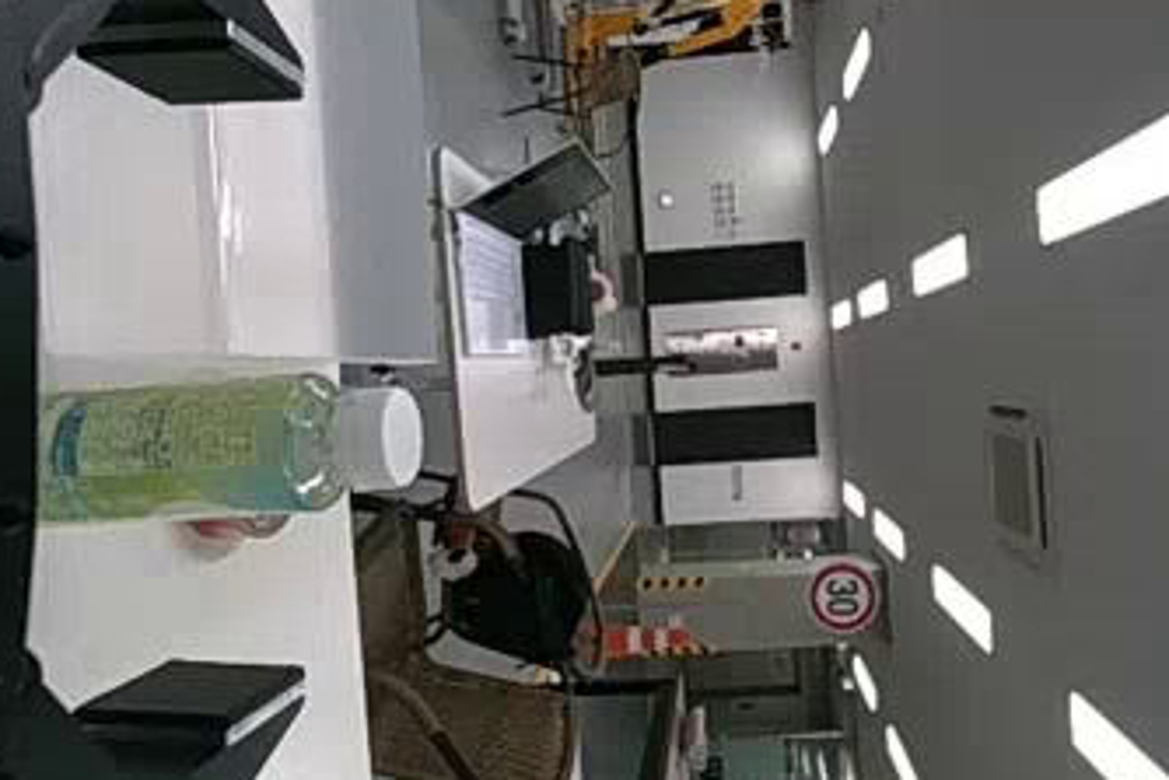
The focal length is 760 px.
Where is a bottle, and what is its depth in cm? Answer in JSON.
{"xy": [257, 445], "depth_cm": 27.0}
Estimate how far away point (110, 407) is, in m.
0.282
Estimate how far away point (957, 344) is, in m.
4.617
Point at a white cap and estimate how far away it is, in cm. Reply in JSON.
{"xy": [379, 424], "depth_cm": 27.8}
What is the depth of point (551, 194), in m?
1.407
